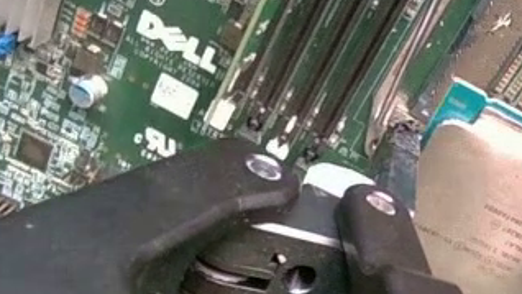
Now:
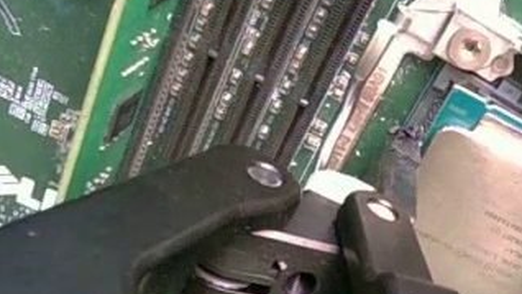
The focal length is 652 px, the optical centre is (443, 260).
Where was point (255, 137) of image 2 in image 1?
[368, 8]
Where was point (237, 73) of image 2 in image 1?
out of view
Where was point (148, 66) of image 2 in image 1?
out of view
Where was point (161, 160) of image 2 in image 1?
[300, 21]
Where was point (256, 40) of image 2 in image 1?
out of view
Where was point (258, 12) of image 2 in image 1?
out of view
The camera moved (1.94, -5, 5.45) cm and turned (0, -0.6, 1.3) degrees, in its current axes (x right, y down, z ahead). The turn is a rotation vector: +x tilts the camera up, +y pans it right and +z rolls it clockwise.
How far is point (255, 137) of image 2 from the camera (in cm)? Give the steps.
Match in image 1: (368, 8)
Lens distortion: small
Without the rotation = (368, 8) rotated by (0, 0.6, -1.3) degrees = (369, 10)
Disparity in y = 10 - 137 = -127 px
Pixels from centre = 10 - 260 = -250 px
Depth = (focal length × move down - pixels from centre × move ahead) / disparity = (652 × (-5) - (-250) × 5.45) / (-127) = (-3260 - (-1362.5)) / (-127) = -1897.5 / (-127) = 14.9 cm
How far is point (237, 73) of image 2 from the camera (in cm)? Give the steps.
Match in image 1: out of view, so can't triangulate
Estimated depth ≈ 13.5 cm
